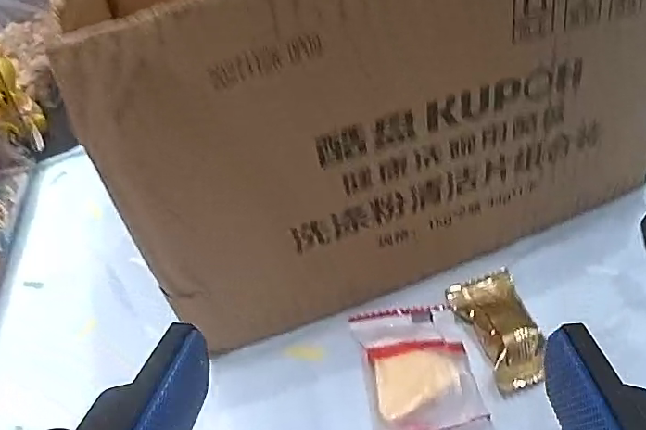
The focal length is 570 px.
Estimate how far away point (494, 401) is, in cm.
19.8
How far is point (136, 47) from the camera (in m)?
0.137
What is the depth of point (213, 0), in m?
0.137
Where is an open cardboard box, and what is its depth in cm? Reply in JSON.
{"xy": [384, 110], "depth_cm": 17.9}
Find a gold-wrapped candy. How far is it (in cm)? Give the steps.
Pixel: (500, 328)
Edges: (479, 343), (529, 315)
Span in pixels = √((529 - 479)² + (343 - 315)²) = 57 px
True span ≈ 2.2 cm
Depth = focal length · true span / span in pixels = 570 · 2.2 / 57 = 22.0 cm
